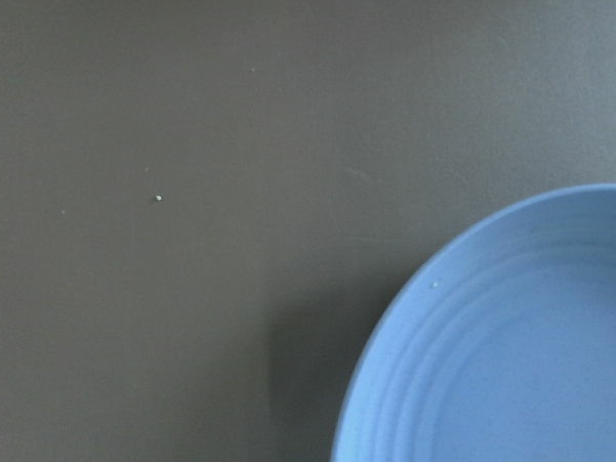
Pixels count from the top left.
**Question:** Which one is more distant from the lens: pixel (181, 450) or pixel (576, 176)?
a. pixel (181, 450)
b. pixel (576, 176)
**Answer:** b

